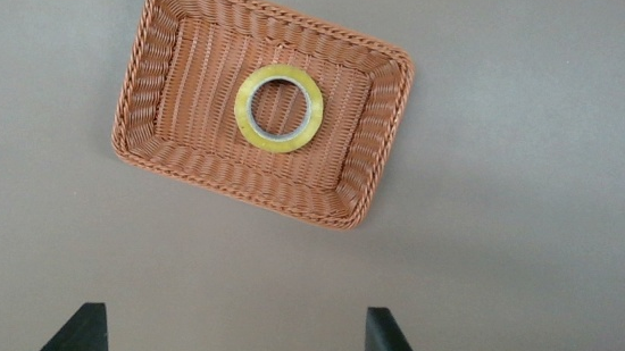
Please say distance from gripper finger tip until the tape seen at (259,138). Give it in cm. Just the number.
41.4
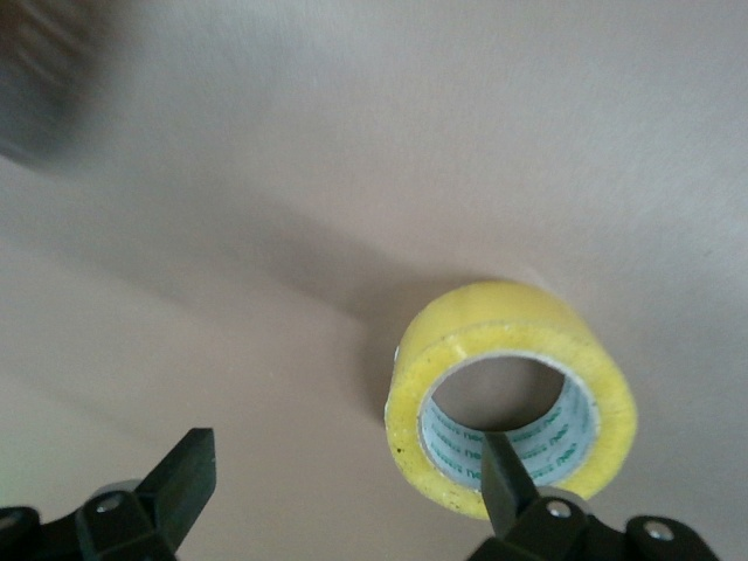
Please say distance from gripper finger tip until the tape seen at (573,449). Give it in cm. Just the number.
11.6
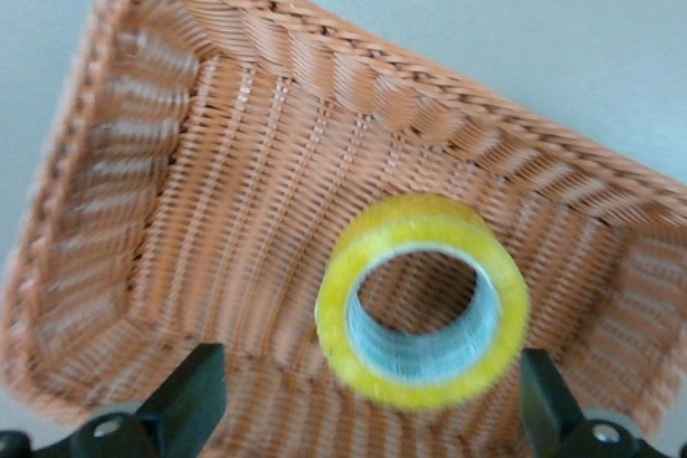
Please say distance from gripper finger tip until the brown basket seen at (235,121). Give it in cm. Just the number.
17.9
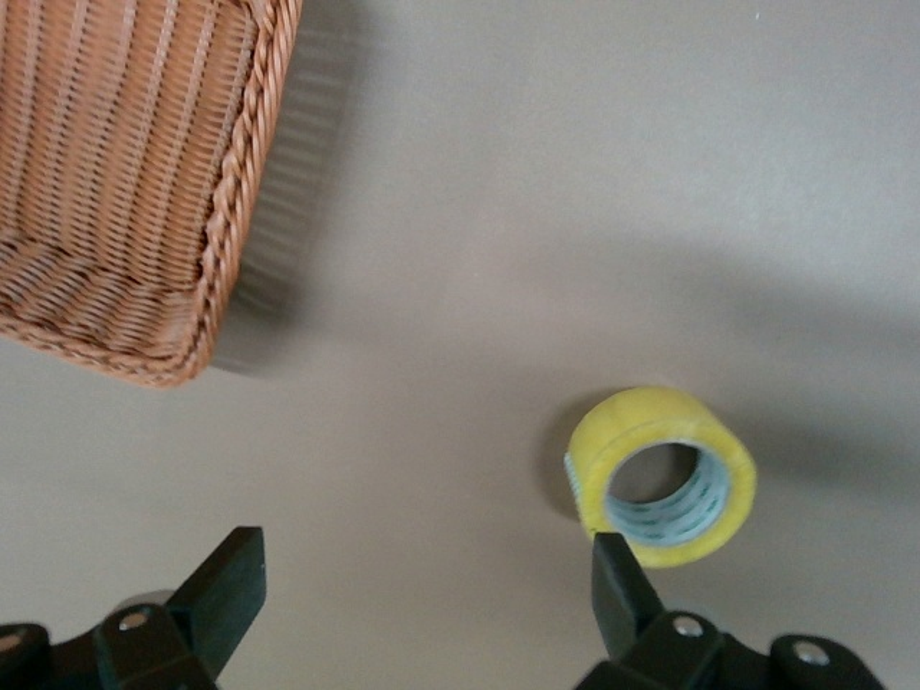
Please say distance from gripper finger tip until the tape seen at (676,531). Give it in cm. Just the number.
26.6
